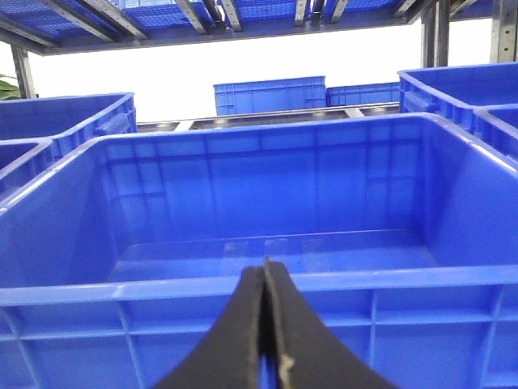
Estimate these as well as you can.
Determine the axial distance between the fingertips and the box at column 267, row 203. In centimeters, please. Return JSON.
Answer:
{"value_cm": 39.6}
